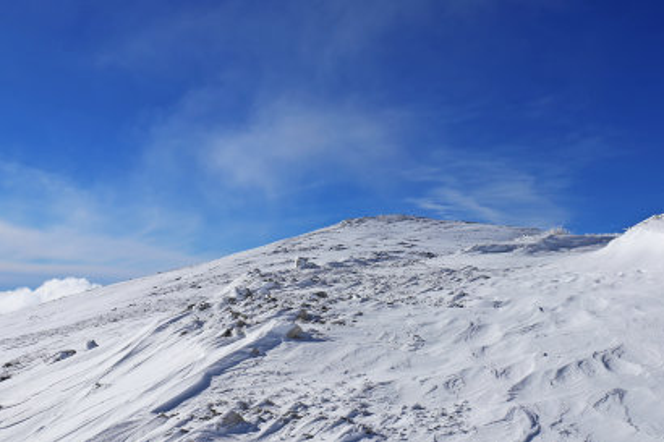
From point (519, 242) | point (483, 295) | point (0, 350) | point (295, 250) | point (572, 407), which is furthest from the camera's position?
point (295, 250)

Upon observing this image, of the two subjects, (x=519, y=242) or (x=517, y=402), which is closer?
(x=517, y=402)

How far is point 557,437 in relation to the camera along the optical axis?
12.5 feet

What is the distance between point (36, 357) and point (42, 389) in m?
3.15

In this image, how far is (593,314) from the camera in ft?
21.2

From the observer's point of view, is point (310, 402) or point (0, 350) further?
point (0, 350)

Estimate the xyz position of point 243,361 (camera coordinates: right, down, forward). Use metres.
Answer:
(-0.86, 1.40, 5.94)

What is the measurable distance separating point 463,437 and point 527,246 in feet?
37.3

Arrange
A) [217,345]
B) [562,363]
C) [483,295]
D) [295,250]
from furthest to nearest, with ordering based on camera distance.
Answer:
[295,250] → [483,295] → [217,345] → [562,363]

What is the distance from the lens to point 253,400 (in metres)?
4.90

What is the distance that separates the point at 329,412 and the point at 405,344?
78.3 inches

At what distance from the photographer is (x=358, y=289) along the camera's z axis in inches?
390

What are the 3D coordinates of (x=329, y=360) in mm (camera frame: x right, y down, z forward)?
(-17, 1391, 5924)

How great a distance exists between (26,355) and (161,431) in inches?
284

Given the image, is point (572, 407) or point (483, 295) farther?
point (483, 295)

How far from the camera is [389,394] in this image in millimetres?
4914

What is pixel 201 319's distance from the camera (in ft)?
26.2

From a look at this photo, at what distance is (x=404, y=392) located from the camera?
493 centimetres

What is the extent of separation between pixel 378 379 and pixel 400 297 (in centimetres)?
364

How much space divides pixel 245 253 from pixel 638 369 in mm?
18738

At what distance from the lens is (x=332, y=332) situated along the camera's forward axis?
6.87m

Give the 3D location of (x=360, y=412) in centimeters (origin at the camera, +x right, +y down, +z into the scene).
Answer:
(22, 146, 453)

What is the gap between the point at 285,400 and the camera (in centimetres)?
486
